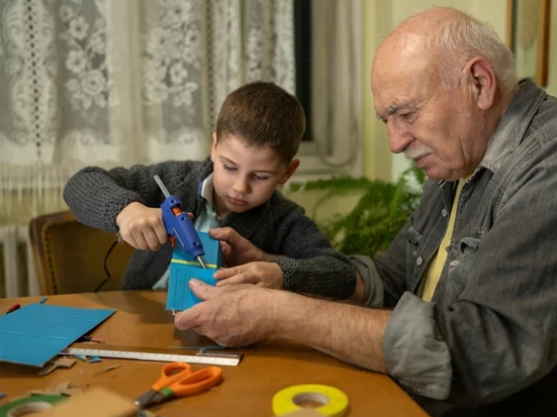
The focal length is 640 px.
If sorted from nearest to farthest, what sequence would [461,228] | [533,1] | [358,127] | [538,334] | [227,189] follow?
[538,334] → [461,228] → [227,189] → [533,1] → [358,127]

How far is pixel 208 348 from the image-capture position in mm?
1155

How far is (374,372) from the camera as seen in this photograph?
1.03 metres

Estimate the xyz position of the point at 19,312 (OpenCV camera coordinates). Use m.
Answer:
(-0.53, 0.21, 1.35)

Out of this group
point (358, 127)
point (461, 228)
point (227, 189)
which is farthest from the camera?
point (358, 127)

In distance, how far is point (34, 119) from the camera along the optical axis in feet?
8.00

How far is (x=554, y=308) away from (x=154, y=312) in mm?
820

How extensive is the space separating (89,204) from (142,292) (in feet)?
0.80

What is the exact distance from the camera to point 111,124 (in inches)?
97.6

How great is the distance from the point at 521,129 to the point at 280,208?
0.71 metres

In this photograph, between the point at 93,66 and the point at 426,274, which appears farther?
the point at 93,66

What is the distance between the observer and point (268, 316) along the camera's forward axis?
3.58ft

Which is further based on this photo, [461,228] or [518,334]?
[461,228]

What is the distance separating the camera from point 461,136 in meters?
1.26

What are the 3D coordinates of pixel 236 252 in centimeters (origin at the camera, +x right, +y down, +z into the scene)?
(-10, 11, 156)

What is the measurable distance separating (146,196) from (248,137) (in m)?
0.38

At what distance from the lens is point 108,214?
58.4 inches

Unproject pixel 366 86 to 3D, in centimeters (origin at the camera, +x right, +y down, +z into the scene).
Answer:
(38, -53, 280)

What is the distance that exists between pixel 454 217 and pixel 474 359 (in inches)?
21.8

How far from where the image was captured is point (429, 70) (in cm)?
121

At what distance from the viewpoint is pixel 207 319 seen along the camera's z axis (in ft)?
3.69

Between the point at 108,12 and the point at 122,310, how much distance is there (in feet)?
4.67

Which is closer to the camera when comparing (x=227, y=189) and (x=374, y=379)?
(x=374, y=379)
